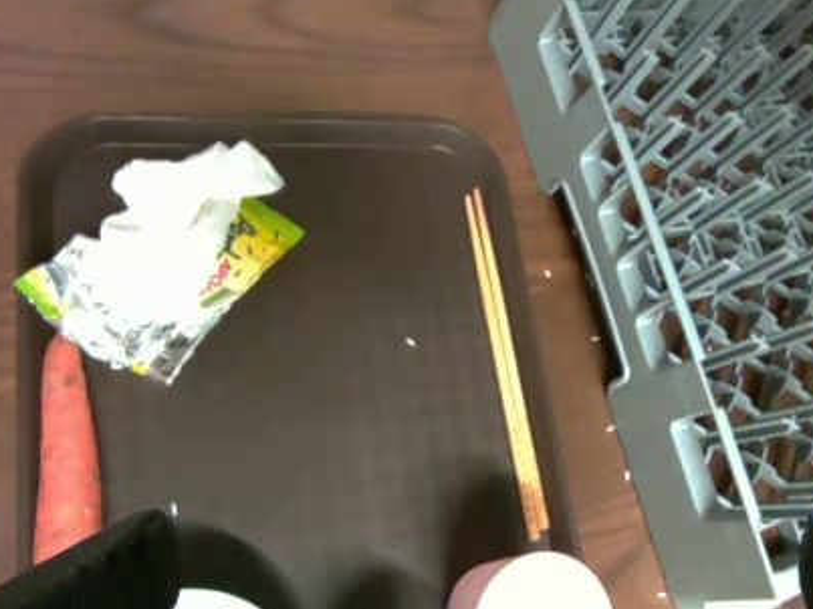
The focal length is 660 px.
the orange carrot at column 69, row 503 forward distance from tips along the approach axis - 17.6 cm
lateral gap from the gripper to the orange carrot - left: 21.0 cm
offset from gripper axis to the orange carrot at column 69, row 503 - left: 21.0 cm / down: 15.5 cm
